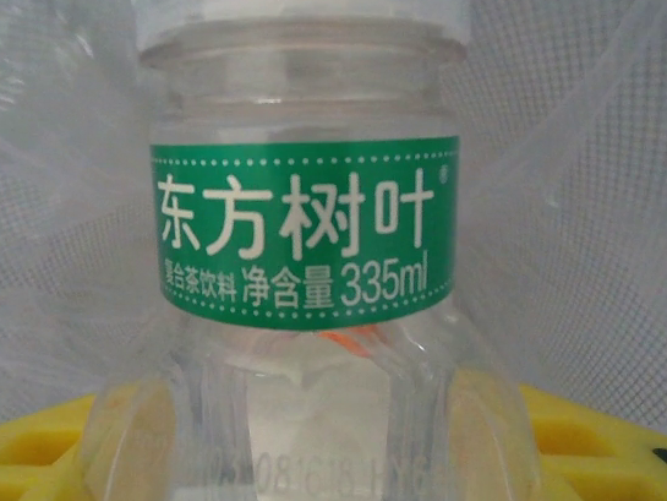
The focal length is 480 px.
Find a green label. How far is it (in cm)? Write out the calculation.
Position in the image: (304, 228)
Edges: (304, 142), (309, 330)
Apparent size = sqrt((309 - 304)^2 + (330 - 142)^2) = 188 px
True size: about 2.6 cm
Depth = focal length * true size / apparent size = 480 * 2.6 / 188 = 6.6 cm
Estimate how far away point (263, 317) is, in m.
0.068
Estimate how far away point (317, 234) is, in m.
0.066
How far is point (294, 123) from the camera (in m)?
0.066
